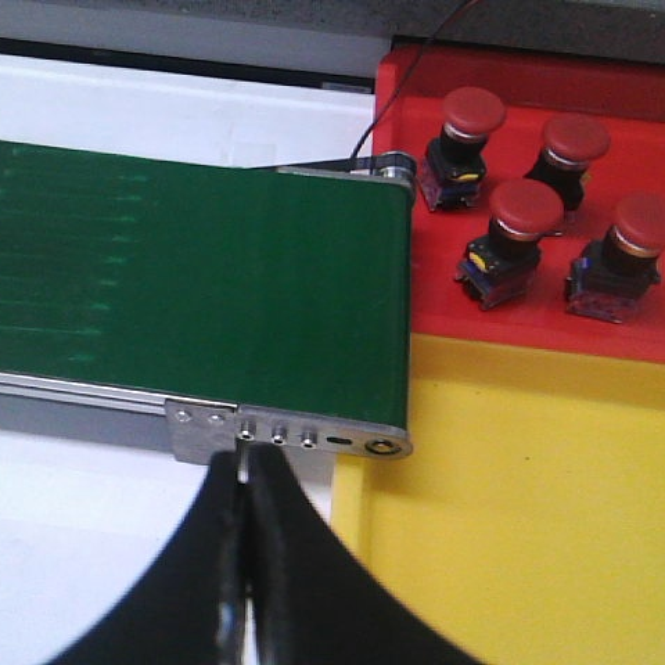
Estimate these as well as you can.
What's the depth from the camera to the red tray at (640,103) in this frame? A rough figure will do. about 50 centimeters
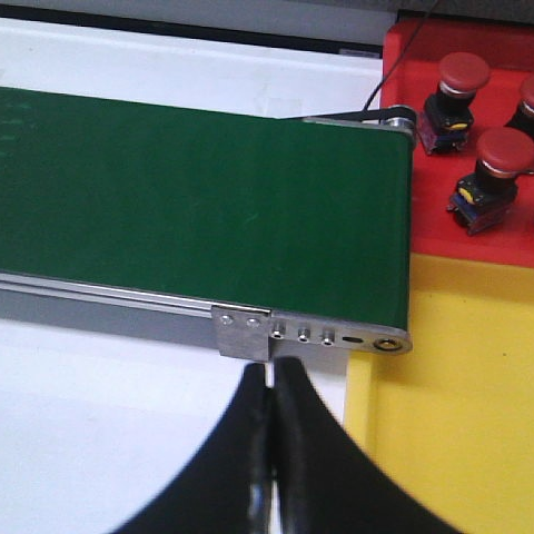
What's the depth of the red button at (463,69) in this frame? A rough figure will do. about 40 centimeters
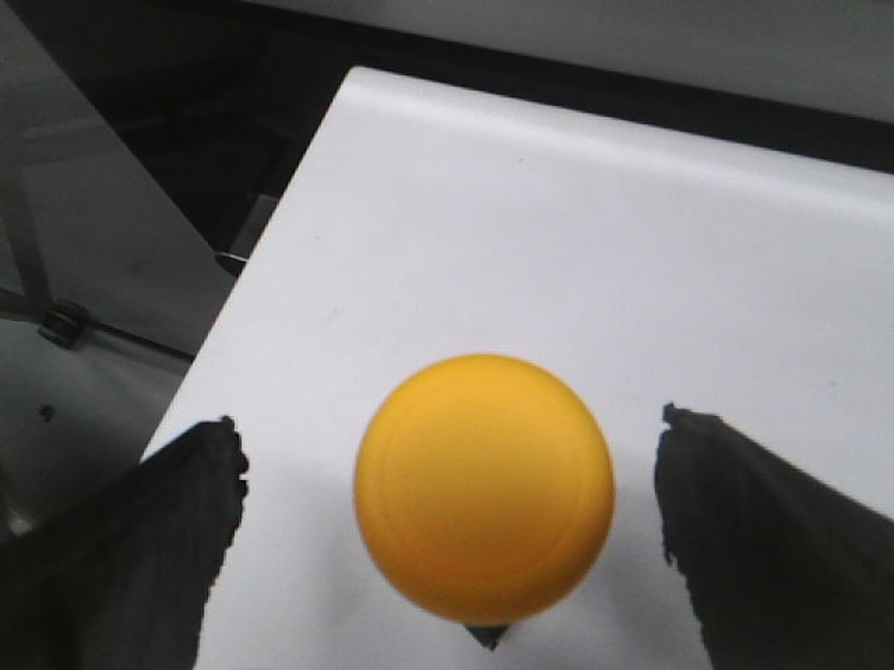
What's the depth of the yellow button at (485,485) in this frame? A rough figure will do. about 10 centimeters
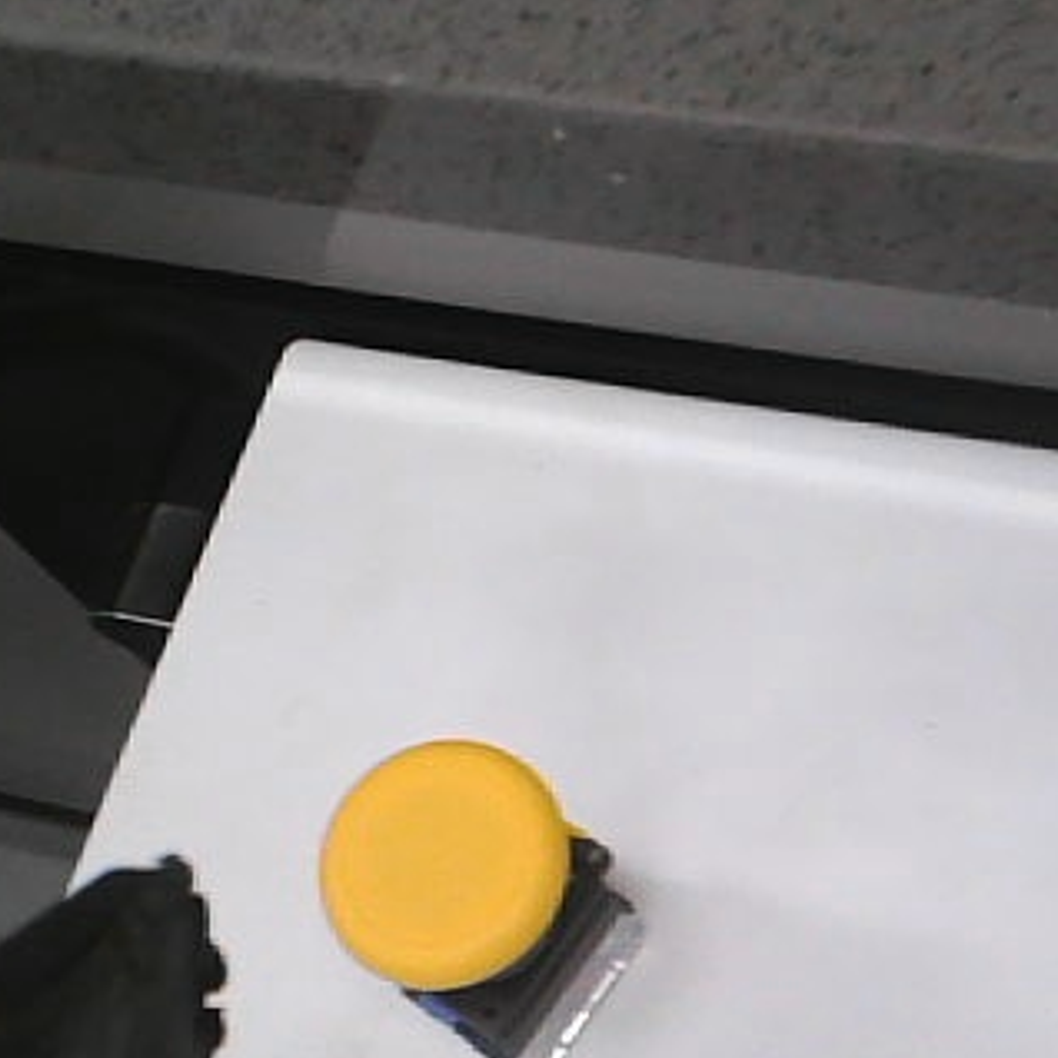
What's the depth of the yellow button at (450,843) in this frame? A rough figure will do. about 25 centimeters
